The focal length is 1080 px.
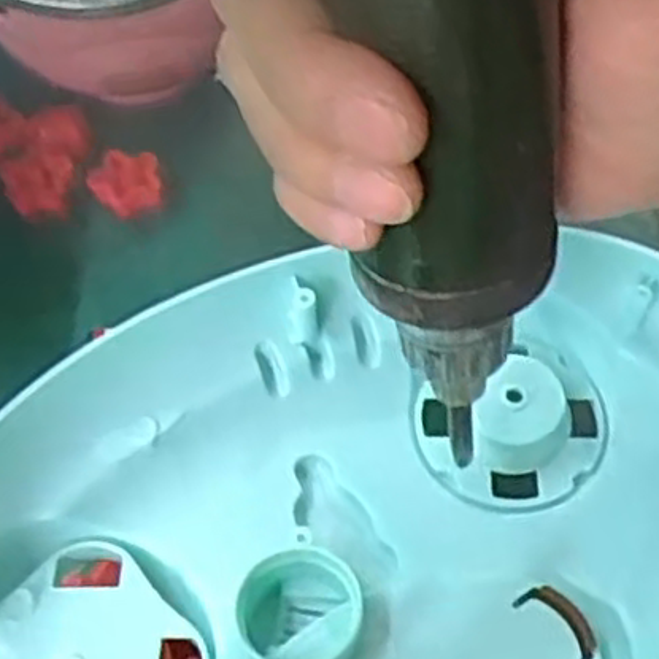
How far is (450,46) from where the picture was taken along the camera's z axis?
16.7 cm

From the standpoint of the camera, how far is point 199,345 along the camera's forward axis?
29.7 cm

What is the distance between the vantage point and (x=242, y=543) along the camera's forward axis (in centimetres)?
28.8

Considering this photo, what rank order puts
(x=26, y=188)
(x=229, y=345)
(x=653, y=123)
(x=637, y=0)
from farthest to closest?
(x=26, y=188) → (x=229, y=345) → (x=653, y=123) → (x=637, y=0)

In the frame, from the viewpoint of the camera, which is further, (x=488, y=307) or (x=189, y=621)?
(x=189, y=621)

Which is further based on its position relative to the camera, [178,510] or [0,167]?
[0,167]

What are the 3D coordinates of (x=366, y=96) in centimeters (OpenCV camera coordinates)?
(0.6, -3.6, 16.7)

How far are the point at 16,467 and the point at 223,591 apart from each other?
61 millimetres

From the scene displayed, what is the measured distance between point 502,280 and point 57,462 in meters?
0.14

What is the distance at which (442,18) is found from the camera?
0.16m

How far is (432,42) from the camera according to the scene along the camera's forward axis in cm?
16.6

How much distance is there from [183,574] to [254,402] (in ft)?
0.16

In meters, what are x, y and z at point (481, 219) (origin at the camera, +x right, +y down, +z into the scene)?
(0.027, -0.020, 0.193)

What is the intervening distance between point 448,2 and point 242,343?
0.515 feet

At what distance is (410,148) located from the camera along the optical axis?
170 mm

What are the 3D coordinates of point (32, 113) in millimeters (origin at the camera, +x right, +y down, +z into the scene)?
(-116, -85, 430)

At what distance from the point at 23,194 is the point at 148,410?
6.01 inches

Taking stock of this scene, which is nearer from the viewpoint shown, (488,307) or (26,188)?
(488,307)

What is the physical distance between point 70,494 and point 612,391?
0.491ft

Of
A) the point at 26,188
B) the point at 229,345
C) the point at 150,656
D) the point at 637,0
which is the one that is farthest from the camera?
the point at 26,188

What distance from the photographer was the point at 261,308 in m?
0.30

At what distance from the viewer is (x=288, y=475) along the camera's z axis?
0.984ft

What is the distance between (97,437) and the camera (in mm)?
290
